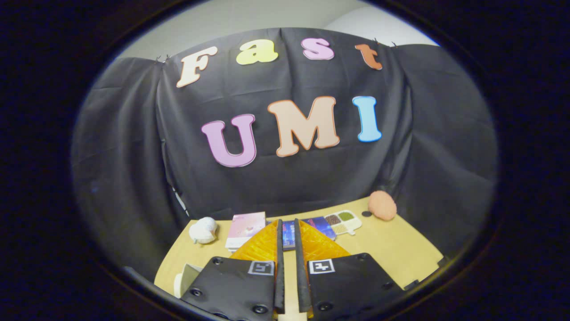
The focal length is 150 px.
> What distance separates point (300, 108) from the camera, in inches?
28.4 in
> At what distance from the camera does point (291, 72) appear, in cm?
64.0 cm
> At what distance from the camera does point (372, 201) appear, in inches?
24.1 in
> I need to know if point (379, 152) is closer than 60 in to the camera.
yep
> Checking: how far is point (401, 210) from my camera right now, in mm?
842 mm
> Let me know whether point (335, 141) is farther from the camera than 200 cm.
nope
